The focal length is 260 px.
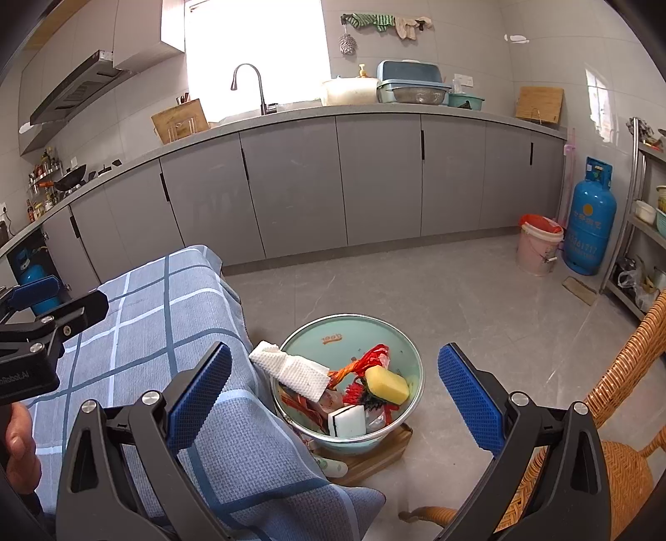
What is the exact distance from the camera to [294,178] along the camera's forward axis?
1.094m

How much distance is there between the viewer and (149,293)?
1.236 ft

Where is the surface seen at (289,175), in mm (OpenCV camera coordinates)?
(-196, -440, 1084)

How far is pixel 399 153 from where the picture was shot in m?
1.081

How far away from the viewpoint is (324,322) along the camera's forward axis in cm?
42.2

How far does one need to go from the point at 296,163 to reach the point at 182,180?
554 millimetres

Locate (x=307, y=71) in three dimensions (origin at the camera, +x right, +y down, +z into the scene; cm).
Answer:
(-16.2, -126.6, 124.1)

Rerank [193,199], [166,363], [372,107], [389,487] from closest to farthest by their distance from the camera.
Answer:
1. [166,363]
2. [389,487]
3. [372,107]
4. [193,199]

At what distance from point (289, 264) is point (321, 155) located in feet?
1.928

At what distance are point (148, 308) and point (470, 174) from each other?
1443 millimetres

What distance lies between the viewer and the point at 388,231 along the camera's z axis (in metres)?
1.297

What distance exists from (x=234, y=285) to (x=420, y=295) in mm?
911

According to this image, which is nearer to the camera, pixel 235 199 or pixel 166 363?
pixel 166 363

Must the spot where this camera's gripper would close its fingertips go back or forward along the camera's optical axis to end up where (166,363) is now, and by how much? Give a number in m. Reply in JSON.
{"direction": "forward", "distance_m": 0.114}

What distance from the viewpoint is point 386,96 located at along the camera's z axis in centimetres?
107.2

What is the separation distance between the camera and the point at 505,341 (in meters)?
0.771

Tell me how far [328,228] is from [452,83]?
1128 millimetres

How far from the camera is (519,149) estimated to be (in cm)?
108.7

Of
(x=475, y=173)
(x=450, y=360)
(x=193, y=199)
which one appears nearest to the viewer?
(x=450, y=360)

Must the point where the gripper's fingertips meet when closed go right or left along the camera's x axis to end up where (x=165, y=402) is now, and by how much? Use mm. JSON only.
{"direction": "left", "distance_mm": 55}

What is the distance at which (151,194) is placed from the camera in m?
1.007

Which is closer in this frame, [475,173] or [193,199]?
[193,199]

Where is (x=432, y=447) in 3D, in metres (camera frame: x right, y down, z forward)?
(0.258, 0.455, 0.522)

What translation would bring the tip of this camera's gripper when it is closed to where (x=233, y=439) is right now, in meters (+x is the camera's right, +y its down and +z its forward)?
(-0.084, 0.101, 0.039)

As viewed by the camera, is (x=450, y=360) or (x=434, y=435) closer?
(x=450, y=360)

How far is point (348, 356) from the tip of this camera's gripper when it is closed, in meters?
0.374

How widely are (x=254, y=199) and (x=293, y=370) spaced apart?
987 millimetres
